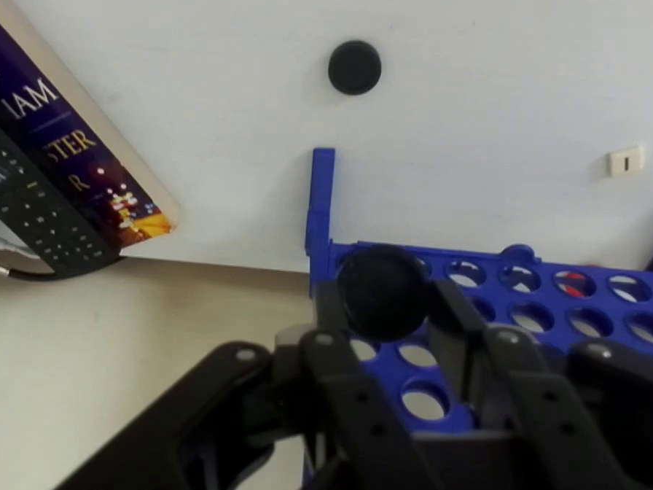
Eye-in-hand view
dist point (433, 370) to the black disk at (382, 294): 125 mm
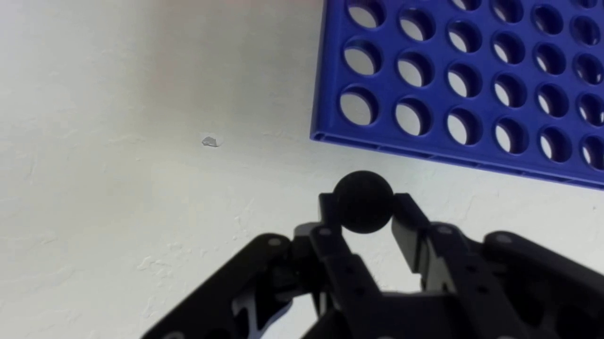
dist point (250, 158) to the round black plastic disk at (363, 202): 154 mm
